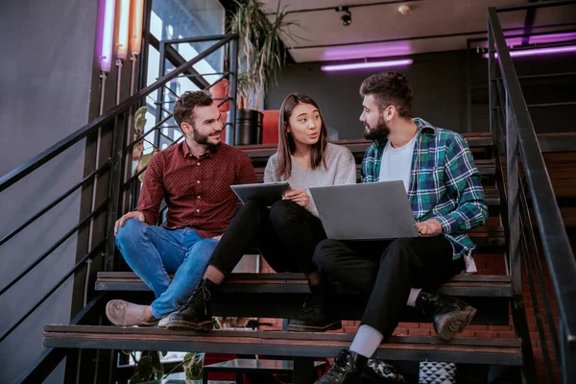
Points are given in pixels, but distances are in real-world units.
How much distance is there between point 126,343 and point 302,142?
1.09 m

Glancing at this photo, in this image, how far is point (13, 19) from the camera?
9.71 ft

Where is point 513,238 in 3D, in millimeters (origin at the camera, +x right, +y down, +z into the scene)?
(797, 165, 2086)

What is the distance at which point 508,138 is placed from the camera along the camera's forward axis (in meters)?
2.17

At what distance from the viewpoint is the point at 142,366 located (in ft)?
9.87

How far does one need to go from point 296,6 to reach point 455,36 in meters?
1.93

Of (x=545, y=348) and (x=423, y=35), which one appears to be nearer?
(x=545, y=348)

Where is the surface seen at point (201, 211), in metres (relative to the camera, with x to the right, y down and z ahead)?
(-0.37, 0.08, 2.52)

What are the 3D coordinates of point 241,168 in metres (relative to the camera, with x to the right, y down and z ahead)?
(-0.21, -0.10, 2.63)

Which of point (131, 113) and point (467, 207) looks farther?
point (131, 113)

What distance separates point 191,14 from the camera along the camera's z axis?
5633mm

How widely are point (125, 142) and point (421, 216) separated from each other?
4.84 ft

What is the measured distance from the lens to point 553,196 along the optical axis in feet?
4.14

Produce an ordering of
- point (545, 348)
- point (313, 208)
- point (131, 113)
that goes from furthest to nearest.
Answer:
point (131, 113), point (313, 208), point (545, 348)

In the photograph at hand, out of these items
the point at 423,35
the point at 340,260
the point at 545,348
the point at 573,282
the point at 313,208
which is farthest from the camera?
the point at 423,35

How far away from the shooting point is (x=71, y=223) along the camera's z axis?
2621 mm

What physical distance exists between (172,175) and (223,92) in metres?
2.44

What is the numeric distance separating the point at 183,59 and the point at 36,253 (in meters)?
3.05

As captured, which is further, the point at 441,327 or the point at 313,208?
the point at 313,208

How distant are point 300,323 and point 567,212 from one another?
3650 mm

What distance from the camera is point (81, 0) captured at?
284cm

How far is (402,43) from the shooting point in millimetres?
6926

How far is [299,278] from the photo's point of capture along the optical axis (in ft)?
7.17
